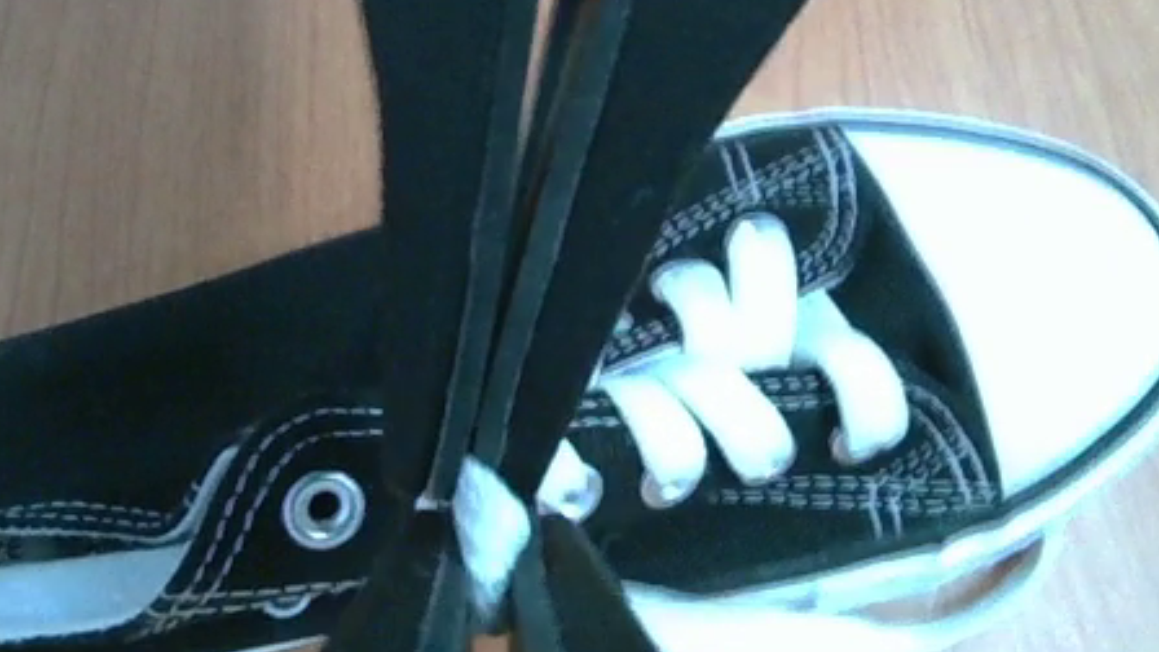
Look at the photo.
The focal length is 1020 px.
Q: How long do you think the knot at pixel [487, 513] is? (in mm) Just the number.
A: 10
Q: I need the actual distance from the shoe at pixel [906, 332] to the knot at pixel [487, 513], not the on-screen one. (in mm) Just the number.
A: 103
